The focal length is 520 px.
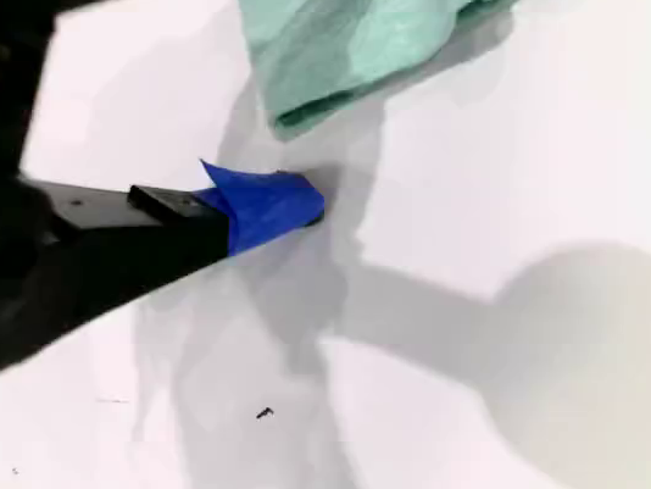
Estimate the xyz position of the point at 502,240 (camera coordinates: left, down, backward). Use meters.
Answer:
(-0.027, -0.001, -0.078)

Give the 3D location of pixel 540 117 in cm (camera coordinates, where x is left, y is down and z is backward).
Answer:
(-3.1, -2.0, -7.3)

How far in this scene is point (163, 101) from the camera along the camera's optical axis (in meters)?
0.124

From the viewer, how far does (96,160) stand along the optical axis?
5.54 inches

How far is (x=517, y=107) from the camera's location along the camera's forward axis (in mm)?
75

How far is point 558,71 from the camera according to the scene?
7.1 cm

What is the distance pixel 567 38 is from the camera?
0.231 feet

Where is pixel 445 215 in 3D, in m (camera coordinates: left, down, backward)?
(-0.019, -0.005, -0.083)

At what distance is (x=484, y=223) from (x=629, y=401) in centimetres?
3.2

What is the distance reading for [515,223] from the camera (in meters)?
0.077

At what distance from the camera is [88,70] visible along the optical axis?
0.141 metres

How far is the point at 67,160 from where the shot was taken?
14.9 centimetres

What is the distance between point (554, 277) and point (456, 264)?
15 mm

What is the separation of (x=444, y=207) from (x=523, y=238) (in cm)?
1.4

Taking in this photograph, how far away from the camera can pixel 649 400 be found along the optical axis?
0.067 metres
